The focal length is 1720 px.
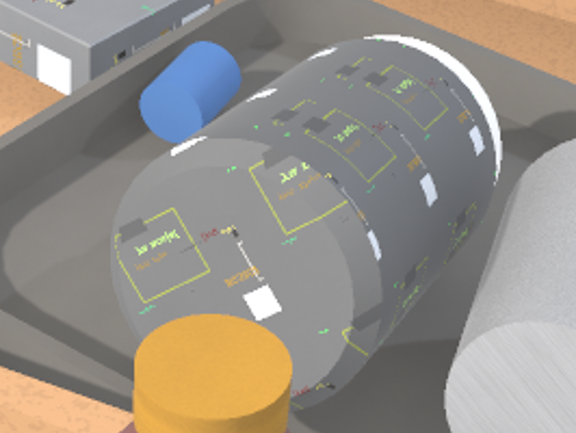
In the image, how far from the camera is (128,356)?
548 millimetres

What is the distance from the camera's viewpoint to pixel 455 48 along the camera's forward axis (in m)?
0.675

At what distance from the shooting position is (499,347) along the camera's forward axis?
453mm

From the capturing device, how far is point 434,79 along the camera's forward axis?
543mm

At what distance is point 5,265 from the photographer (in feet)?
1.906

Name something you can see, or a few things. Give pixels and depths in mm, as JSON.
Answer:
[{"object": "jar", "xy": [315, 206], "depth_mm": 454}]

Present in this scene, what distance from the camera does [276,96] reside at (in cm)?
50.2
